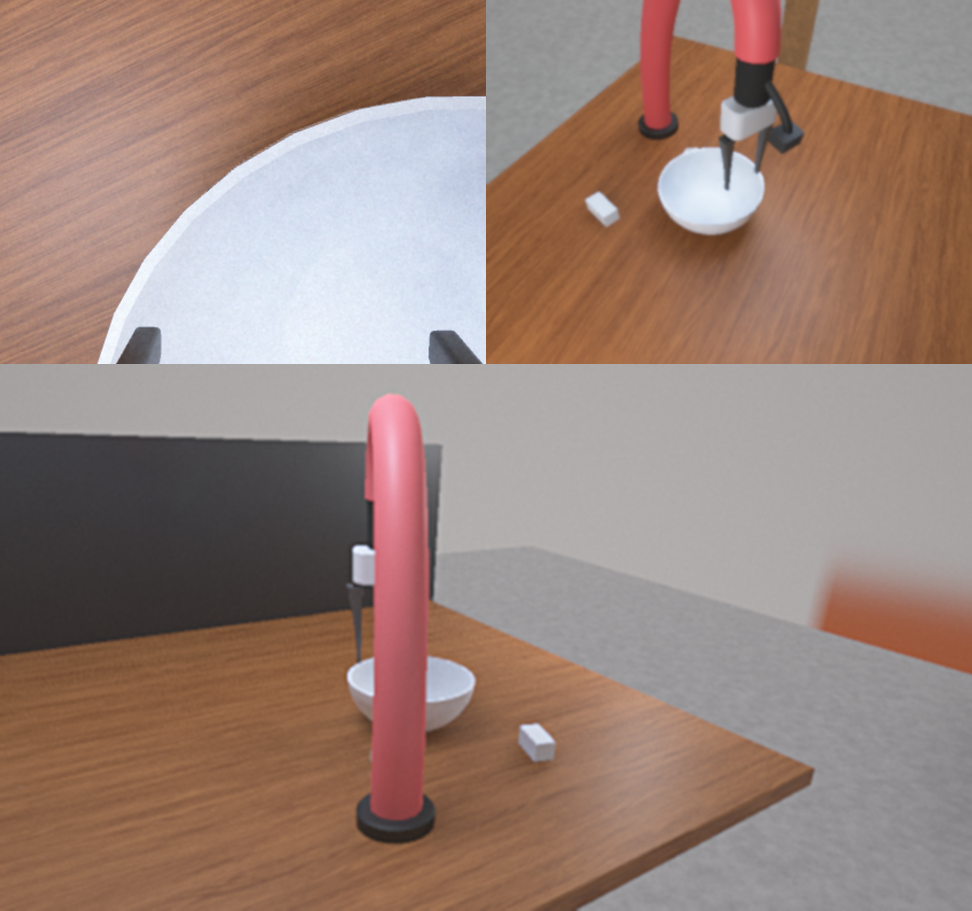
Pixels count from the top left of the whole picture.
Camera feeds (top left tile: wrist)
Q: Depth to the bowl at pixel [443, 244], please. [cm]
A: 21.2cm
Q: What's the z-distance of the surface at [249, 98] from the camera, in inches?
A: 8.1in
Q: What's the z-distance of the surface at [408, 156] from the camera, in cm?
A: 18.7cm
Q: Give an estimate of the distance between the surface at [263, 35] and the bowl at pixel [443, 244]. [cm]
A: 10.0cm
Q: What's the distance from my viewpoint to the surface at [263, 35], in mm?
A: 201mm
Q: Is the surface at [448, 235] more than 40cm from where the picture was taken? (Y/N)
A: N
